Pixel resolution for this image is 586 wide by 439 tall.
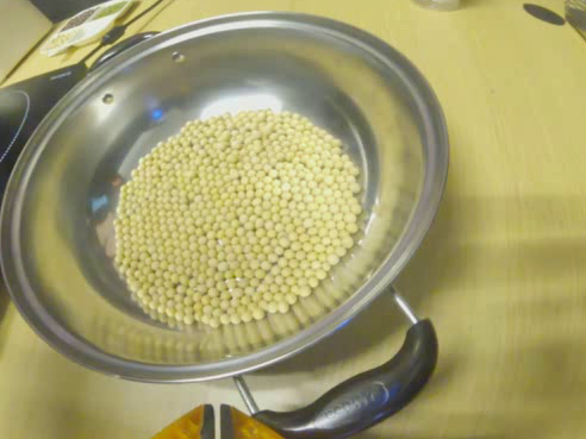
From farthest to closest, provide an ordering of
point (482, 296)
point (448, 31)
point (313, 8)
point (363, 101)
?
point (313, 8) > point (448, 31) > point (363, 101) > point (482, 296)

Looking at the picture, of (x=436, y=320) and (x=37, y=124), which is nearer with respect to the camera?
(x=436, y=320)

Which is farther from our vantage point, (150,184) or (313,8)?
(313,8)

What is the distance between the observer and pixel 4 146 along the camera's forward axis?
281mm

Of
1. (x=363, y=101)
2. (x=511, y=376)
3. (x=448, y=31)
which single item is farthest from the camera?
(x=448, y=31)

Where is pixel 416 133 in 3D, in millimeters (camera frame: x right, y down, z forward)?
(66, -51, 190)

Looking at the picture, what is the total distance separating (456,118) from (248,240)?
0.637 feet

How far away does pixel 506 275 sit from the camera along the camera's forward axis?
0.204 meters

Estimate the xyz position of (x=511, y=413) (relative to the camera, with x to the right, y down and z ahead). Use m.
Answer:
(0.127, 0.112, 0.160)

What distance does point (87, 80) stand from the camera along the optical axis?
0.241m

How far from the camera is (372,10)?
373 millimetres

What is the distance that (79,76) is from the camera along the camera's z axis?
1.057 ft

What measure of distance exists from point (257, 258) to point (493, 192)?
0.166 metres

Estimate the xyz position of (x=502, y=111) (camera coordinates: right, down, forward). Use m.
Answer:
(0.174, -0.102, 0.269)

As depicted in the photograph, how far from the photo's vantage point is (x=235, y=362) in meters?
0.135

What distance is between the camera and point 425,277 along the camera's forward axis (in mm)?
213

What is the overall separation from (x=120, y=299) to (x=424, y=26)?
0.403 m

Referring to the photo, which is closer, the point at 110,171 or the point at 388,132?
the point at 388,132

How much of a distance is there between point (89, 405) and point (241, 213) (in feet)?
0.587

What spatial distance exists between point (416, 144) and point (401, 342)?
0.119 m

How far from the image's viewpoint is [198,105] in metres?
0.279

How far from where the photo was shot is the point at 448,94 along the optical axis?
0.287m

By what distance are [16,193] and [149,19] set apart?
423mm
